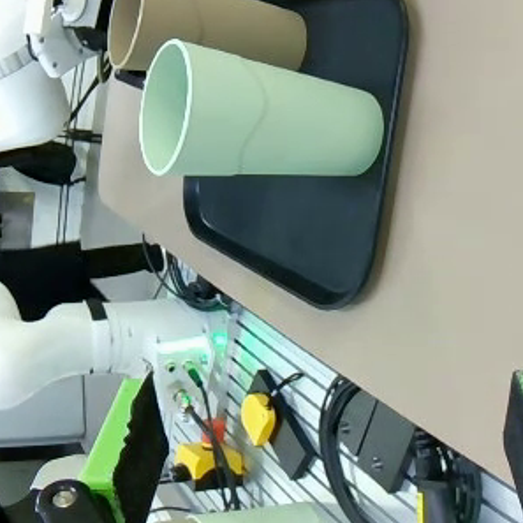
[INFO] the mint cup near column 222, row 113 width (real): 7.2 centimeters
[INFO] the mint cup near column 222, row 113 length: 17.0 centimeters
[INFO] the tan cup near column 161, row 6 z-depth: 46.2 centimeters
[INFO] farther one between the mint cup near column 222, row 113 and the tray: The tray
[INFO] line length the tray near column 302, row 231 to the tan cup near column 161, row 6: 22.1 centimeters
